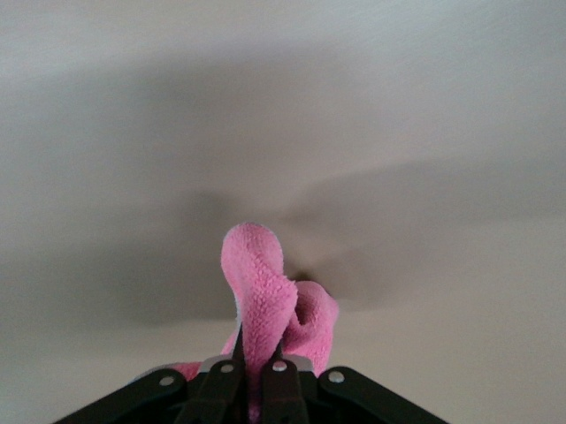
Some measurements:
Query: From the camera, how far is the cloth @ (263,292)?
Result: around 13.5 centimeters
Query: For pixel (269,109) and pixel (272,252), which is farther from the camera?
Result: pixel (269,109)
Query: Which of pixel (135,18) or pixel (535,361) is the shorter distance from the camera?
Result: pixel (135,18)
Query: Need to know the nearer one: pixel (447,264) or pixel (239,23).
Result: pixel (239,23)
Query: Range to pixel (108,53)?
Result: around 21.3 centimeters
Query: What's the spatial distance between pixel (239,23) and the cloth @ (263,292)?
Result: around 16.0 centimeters
